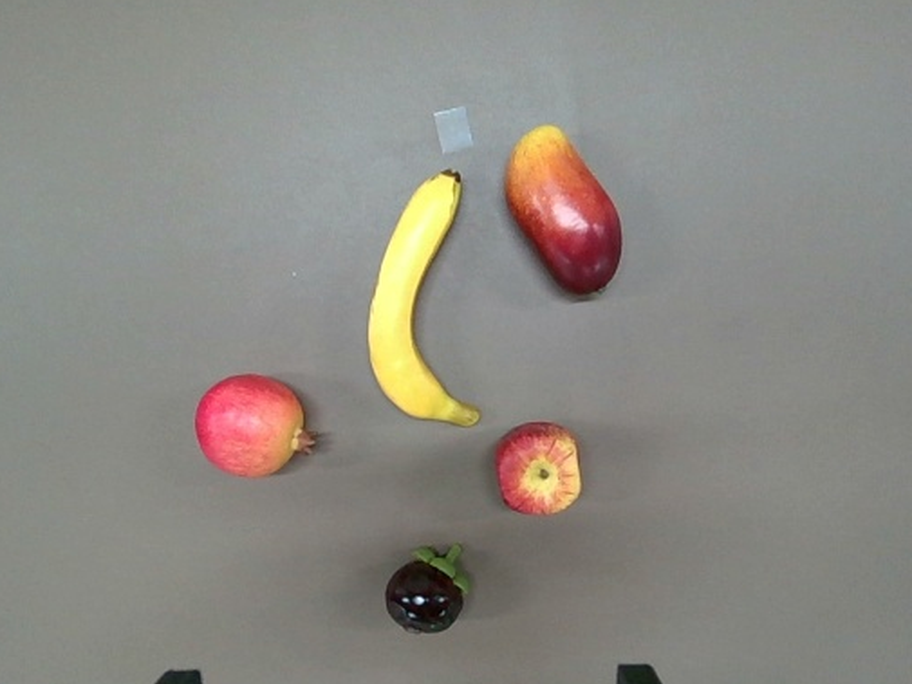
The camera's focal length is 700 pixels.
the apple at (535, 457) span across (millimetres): 60
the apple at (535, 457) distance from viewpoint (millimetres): 506
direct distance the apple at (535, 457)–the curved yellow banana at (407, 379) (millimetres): 113
